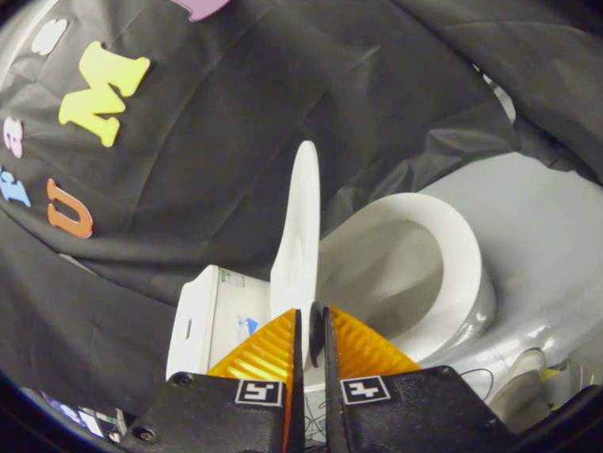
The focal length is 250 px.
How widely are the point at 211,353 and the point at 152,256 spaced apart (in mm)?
962

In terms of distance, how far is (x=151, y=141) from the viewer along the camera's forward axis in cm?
78.1

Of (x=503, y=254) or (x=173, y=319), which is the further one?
(x=173, y=319)

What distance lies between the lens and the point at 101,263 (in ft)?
3.595

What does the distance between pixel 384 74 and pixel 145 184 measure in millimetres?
1046

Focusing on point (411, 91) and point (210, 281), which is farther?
point (411, 91)

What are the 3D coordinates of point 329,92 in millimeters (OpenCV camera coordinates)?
(98, -545, 785)

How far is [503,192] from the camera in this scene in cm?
65.8

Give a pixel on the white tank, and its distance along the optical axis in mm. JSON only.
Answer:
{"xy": [198, 316], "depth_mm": 507}

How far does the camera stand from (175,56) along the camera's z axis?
568mm

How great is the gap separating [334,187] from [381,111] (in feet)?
1.403

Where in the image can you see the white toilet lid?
(299, 230)

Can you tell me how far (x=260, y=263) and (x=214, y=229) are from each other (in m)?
0.362

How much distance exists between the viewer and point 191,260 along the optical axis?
1.256m

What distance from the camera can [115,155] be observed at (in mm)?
771

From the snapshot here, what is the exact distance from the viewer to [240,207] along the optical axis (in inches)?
42.65

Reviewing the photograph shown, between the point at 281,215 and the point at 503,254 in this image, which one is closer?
the point at 503,254

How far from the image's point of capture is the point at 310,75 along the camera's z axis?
0.728 meters

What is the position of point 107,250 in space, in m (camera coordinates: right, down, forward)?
(-1.045, 0.172, 1.064)
